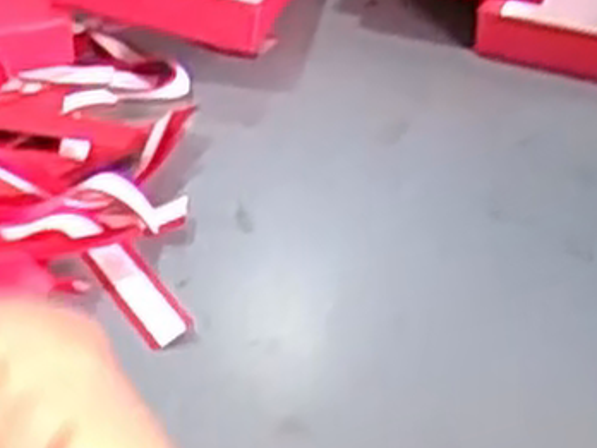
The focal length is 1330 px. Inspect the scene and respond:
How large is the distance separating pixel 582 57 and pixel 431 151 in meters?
0.091

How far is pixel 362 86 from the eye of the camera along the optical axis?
21.33 inches

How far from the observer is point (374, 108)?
528 mm

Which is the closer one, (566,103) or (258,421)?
(258,421)

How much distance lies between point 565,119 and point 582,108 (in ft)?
0.039

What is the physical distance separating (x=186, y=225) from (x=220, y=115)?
0.072 m

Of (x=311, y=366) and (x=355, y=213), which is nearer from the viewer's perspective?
(x=311, y=366)

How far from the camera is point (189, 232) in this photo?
465 mm

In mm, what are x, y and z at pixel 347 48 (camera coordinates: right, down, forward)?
(21, -76, 576)

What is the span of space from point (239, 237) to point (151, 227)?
31mm

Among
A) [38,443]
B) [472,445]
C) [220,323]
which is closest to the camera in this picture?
[38,443]

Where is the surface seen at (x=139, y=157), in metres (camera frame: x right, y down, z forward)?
(-0.060, -0.025, 0.496)

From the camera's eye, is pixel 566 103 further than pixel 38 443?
Yes

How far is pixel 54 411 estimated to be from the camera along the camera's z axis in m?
0.170

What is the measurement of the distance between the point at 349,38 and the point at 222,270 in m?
0.173

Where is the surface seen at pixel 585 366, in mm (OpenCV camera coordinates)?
(87, 43, 408)

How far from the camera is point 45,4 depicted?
21.53 inches

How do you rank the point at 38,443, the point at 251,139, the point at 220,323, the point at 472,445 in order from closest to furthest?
the point at 38,443
the point at 472,445
the point at 220,323
the point at 251,139

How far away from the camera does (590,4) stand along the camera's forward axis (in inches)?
24.11

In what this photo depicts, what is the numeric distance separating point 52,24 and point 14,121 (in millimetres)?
57

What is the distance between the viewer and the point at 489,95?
1.777ft

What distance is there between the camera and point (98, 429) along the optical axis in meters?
0.168

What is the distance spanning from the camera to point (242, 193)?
1.592 ft
